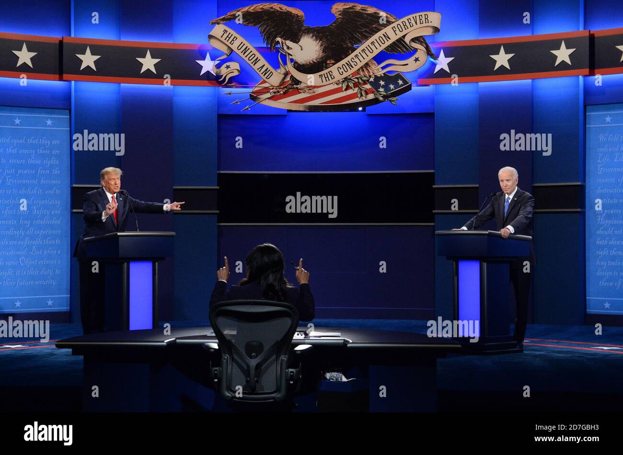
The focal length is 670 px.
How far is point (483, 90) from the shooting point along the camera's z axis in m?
7.85

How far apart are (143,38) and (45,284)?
10.1 feet

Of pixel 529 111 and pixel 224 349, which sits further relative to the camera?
pixel 529 111

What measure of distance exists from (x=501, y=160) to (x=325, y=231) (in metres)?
2.23

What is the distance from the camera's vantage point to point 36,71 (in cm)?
759

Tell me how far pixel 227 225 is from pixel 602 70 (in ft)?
15.2

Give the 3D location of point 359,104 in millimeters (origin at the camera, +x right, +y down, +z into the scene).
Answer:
(563, -1451, 7969)

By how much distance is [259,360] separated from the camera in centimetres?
306

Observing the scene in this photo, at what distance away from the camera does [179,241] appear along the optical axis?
7996 mm

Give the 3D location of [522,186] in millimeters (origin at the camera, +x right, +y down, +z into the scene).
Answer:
(2417, -475, 7727)

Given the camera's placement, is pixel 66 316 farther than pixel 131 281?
Yes

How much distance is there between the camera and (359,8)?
7918 mm

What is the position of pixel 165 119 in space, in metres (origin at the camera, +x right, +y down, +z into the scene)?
(-1.72, -1.28, 7.95)

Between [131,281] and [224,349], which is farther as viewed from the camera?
[131,281]

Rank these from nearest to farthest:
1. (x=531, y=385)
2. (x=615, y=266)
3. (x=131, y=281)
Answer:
1. (x=531, y=385)
2. (x=131, y=281)
3. (x=615, y=266)

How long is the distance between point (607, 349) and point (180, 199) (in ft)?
15.9

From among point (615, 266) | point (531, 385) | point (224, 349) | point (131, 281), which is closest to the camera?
point (224, 349)

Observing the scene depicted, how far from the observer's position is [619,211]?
7.52 m

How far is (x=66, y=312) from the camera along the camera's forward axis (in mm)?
7840

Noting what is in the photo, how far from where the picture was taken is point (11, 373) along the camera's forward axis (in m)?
4.70

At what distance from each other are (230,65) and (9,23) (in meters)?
2.52

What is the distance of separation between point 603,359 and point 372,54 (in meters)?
4.33

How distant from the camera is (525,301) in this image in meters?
5.87
